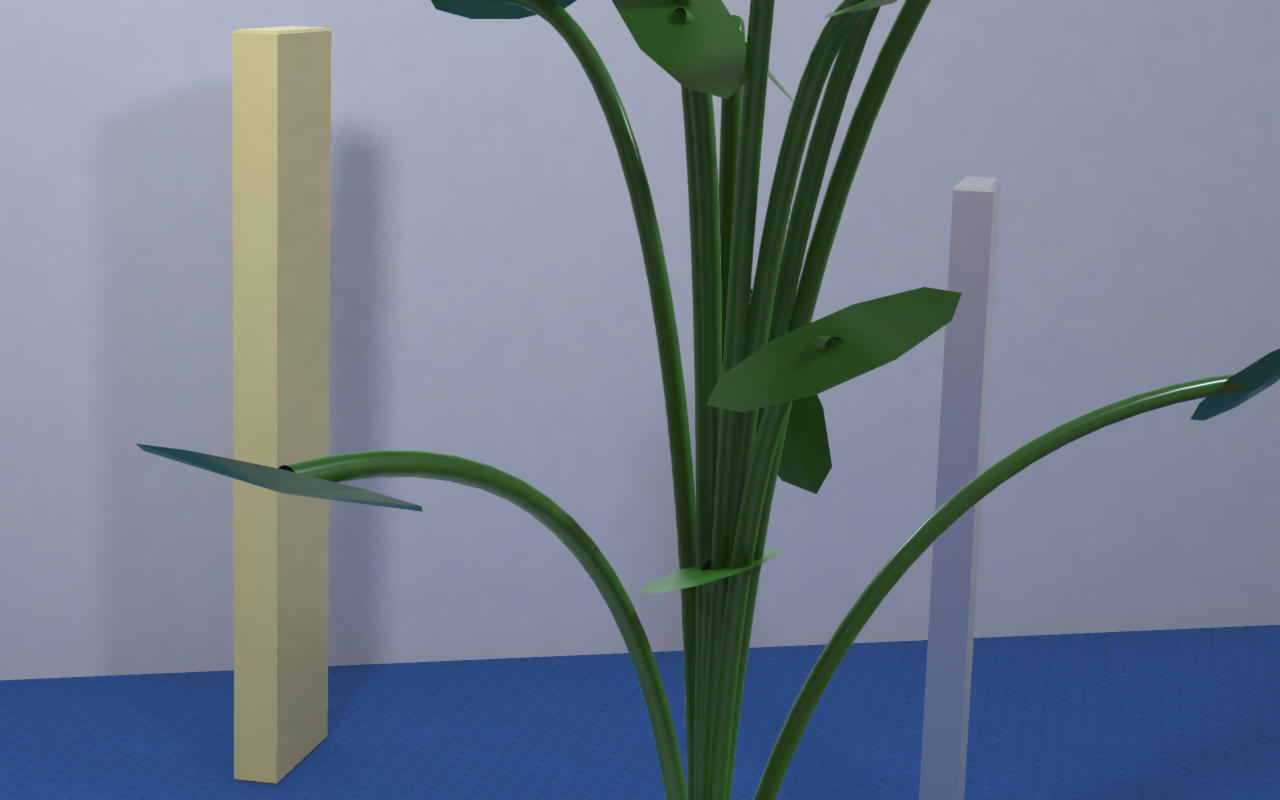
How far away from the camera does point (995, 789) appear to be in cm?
304.8

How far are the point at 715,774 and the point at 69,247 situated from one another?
298.2 cm

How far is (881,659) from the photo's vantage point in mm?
3603

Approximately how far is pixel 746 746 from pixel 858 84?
102.7cm

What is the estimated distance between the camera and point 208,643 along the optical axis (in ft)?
11.27

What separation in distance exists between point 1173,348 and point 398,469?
3.50m

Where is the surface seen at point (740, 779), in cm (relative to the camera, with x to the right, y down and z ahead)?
(13.3, 50.2, 305.6)

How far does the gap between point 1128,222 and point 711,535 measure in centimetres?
334.5

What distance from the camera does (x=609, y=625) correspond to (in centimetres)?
358.0

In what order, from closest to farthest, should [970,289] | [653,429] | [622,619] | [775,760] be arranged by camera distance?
1. [622,619]
2. [775,760]
3. [970,289]
4. [653,429]

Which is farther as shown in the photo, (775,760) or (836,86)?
(775,760)

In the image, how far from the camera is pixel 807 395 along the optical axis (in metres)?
0.37

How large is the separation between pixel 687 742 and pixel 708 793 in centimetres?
1.1

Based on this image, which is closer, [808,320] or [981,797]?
[808,320]

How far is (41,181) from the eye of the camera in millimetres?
3250

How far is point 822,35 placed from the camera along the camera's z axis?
1.230ft

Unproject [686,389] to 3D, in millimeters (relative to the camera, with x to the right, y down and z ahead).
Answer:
(71, -16, 3537)

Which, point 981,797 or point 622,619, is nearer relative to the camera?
point 622,619

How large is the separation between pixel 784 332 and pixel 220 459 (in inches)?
5.29

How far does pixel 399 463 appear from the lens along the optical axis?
334mm

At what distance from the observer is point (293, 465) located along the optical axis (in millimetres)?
316

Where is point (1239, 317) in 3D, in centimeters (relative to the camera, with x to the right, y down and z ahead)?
(97.0, -13.3, 373.9)

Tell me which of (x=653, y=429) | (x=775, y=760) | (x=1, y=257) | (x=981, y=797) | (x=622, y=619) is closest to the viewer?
(x=622, y=619)
